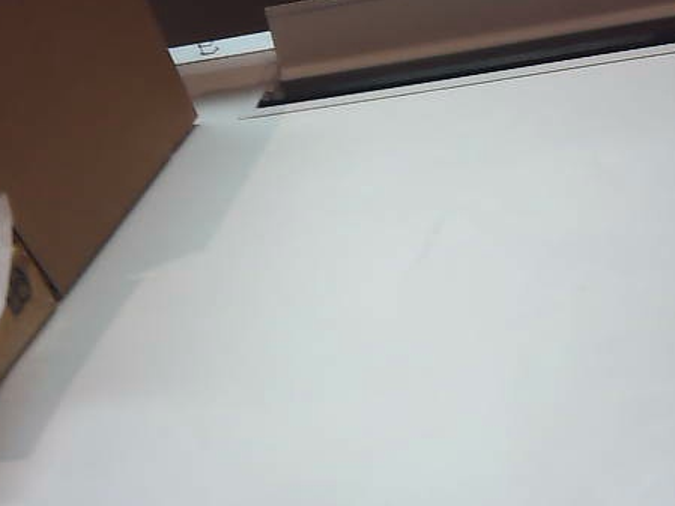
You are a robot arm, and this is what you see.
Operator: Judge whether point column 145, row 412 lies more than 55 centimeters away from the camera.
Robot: No
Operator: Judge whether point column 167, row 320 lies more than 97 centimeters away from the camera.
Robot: No
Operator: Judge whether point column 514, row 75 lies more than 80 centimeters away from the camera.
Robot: No
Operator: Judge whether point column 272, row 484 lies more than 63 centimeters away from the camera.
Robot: No
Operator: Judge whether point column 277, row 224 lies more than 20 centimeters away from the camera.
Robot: Yes
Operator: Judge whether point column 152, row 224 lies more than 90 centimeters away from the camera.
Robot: No
